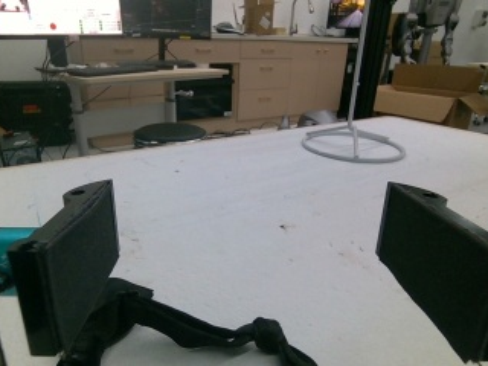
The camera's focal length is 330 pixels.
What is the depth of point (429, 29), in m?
2.873
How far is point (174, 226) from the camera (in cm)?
26.3
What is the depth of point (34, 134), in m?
2.448
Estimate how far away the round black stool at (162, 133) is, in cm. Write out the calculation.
Physical size: about 28.6 cm
Edge pixels: (135, 137), (202, 129)
Size in the image = sqrt((202 - 135)^2 + (137 - 129)^2) = 67 px
Distance from the camera = focal length * physical size / size in the image = 330 * 28.6 / 67 = 140.9 cm
